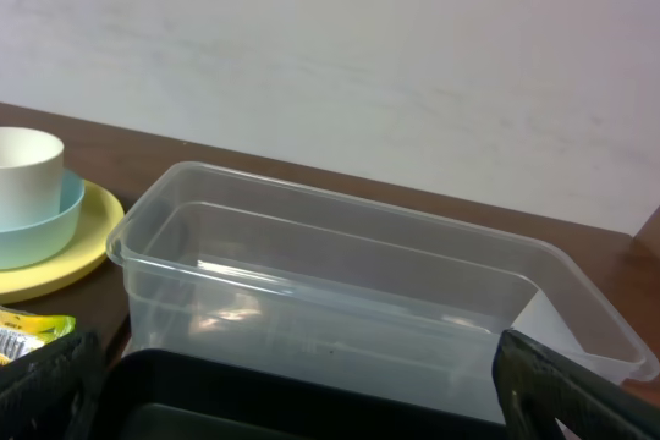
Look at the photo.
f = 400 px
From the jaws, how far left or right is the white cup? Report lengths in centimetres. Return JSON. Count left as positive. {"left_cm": 20.4}
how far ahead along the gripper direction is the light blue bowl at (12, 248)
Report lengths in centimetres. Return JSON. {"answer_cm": 18.5}
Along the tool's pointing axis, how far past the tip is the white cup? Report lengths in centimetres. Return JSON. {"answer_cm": 19.8}
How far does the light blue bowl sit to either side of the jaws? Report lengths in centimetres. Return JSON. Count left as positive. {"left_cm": 21.1}
